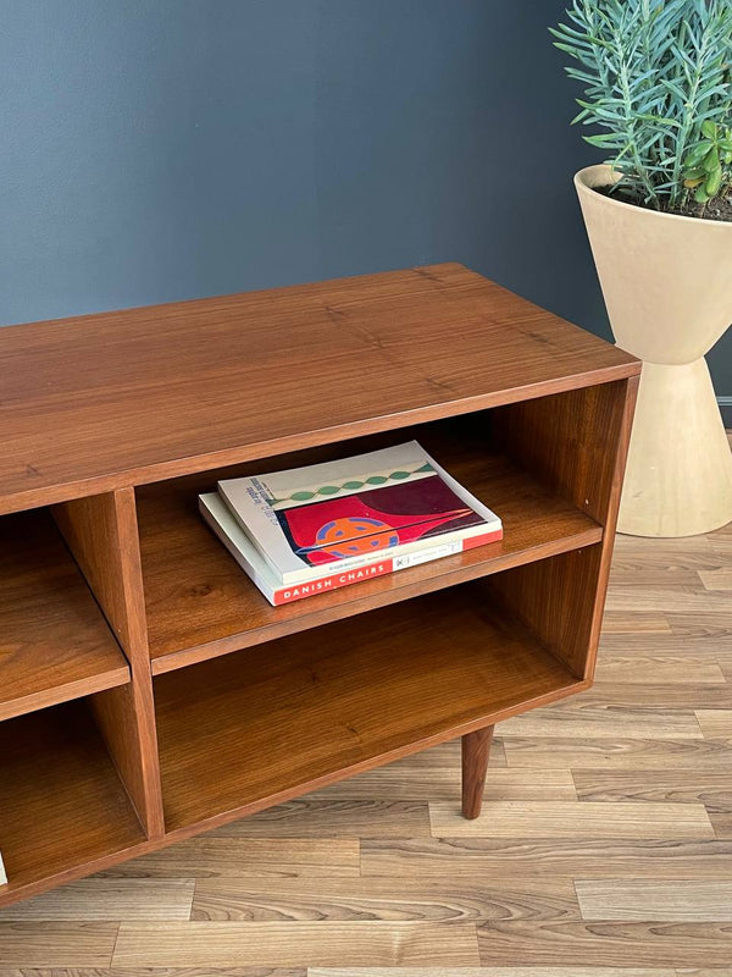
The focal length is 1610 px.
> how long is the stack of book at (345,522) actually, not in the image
roughly 30 cm
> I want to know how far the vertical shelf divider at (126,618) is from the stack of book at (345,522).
roughly 30 cm
